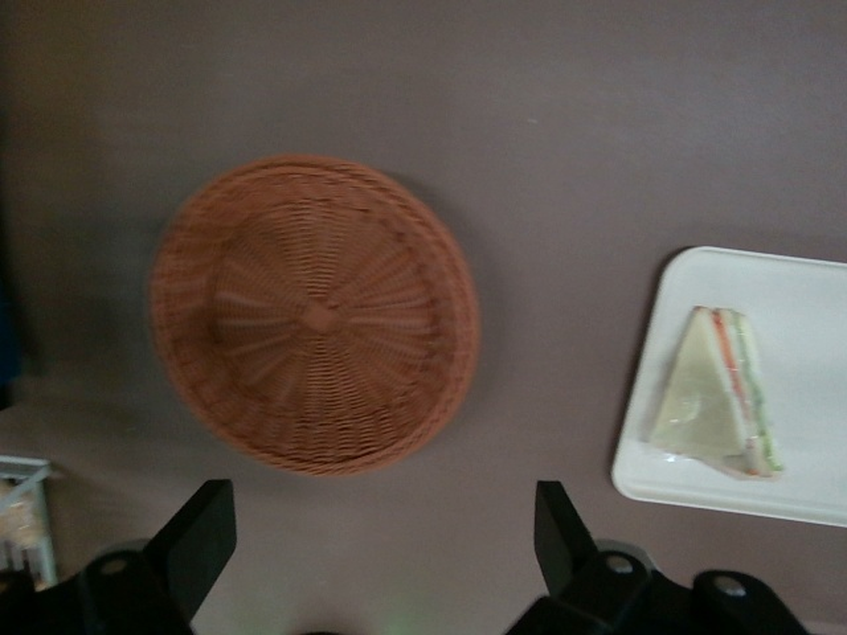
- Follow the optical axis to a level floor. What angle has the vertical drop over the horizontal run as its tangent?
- 73°.
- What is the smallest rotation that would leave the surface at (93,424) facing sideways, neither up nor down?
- 90°.
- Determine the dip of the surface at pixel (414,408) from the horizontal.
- 58°.
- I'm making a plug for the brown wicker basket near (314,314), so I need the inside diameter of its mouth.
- 27.5 cm.
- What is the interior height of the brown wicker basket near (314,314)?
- 4.4 cm.
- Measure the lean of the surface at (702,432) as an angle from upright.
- 89°.
